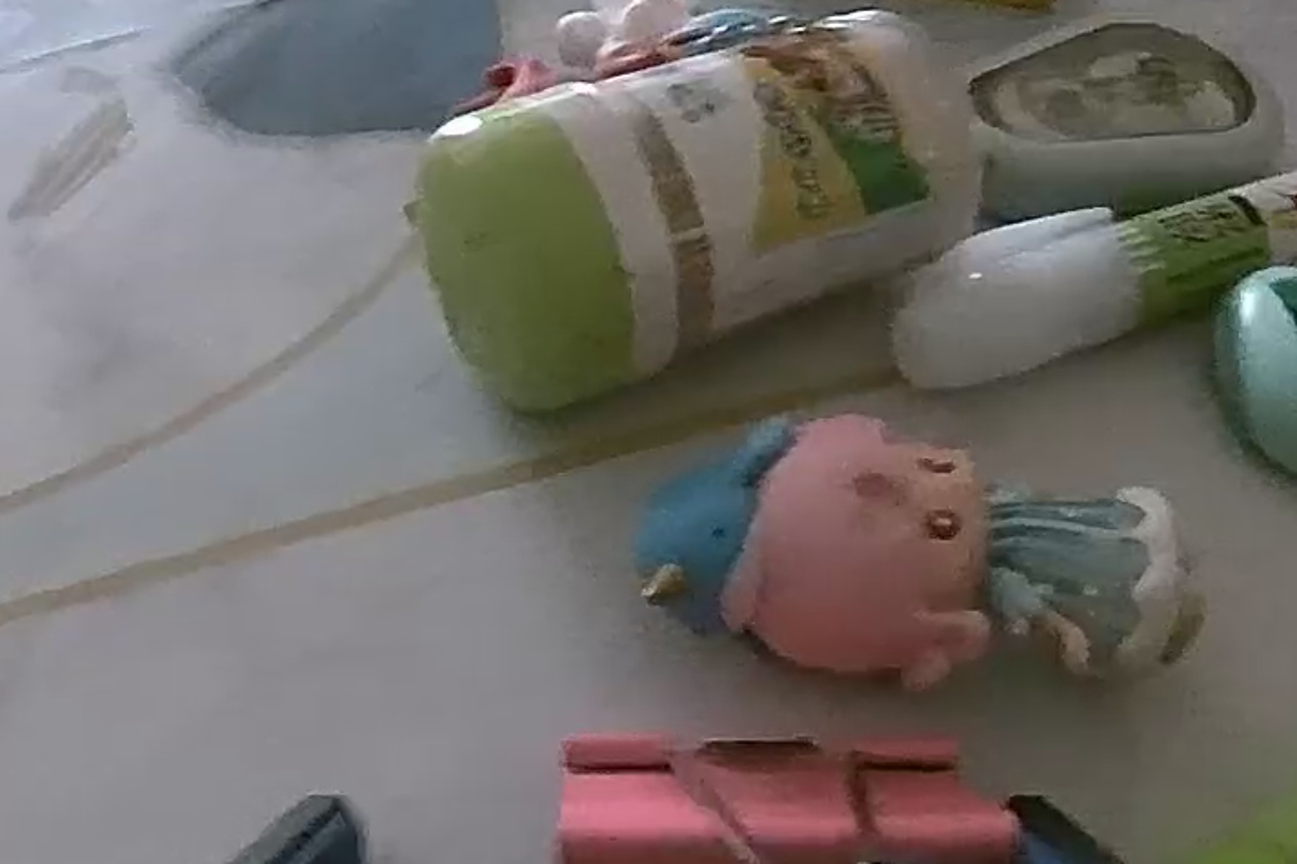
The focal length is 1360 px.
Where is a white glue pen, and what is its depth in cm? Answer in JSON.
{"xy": [1165, 259], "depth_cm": 22.2}
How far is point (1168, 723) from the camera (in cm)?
18.8
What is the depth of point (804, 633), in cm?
17.5
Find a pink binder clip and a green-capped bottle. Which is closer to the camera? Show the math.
Pink binder clip: pixel (783, 863), depth: about 12.8 cm
Green-capped bottle: pixel (692, 213), depth: about 19.3 cm
Compare the depths: 12.8 < 19.3
Closer: pink binder clip
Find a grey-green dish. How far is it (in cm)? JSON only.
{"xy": [1128, 113], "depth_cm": 25.8}
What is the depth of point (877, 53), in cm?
20.7
